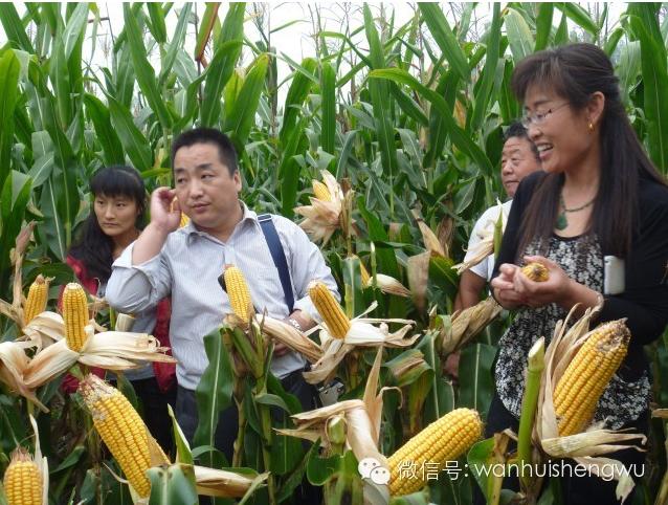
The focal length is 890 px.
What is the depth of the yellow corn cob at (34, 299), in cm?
272.1
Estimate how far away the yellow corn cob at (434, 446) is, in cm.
187.8
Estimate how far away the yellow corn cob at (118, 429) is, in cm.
190.0
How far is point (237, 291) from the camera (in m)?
2.422
